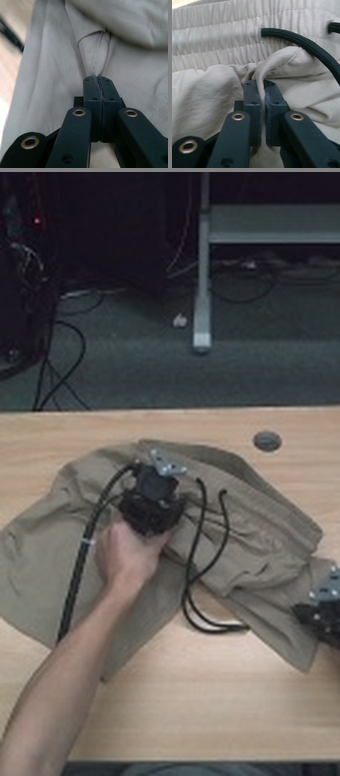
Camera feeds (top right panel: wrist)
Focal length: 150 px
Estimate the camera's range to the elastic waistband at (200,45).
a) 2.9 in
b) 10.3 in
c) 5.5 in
c
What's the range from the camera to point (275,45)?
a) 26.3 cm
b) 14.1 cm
b
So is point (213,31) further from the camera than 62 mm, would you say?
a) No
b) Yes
b
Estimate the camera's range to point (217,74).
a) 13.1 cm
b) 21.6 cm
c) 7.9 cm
a
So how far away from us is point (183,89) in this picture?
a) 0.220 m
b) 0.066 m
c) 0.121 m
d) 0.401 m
c
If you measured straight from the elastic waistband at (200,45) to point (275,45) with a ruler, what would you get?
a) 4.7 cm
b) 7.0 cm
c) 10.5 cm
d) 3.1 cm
b
